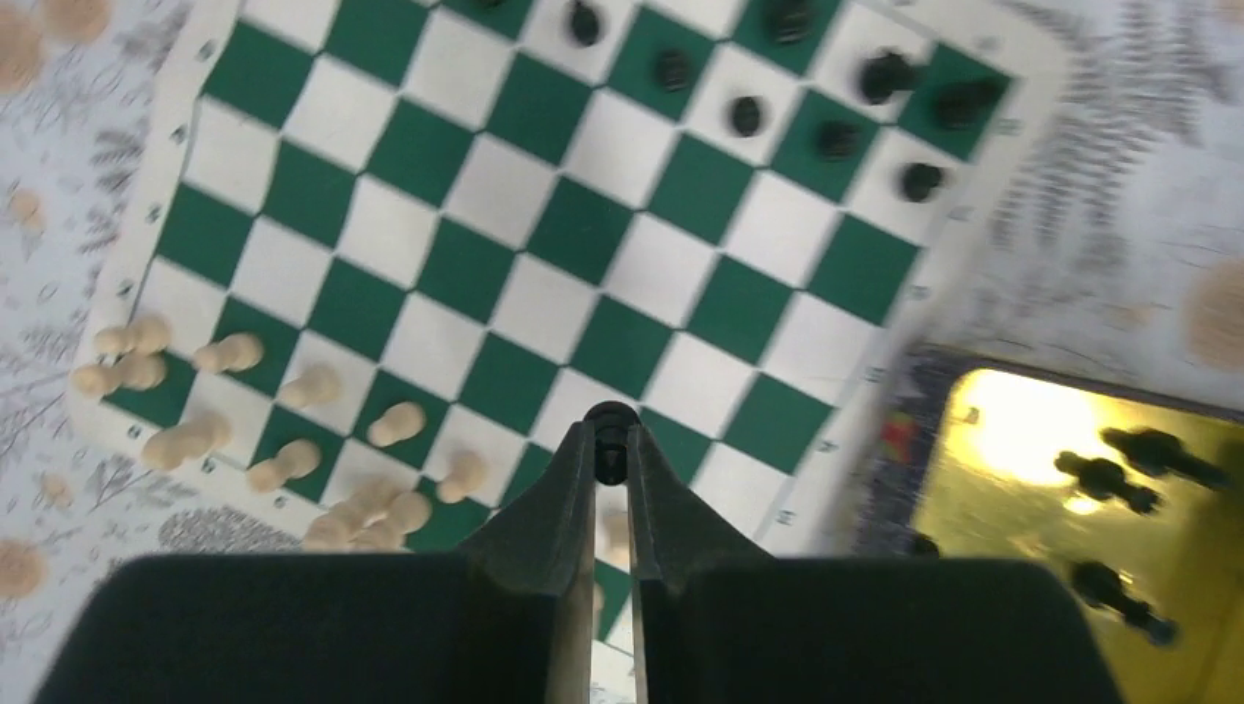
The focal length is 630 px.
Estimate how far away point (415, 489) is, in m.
0.287
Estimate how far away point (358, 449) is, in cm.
28.6
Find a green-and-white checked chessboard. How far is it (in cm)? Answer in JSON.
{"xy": [499, 279], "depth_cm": 26.9}
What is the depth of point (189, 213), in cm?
27.2
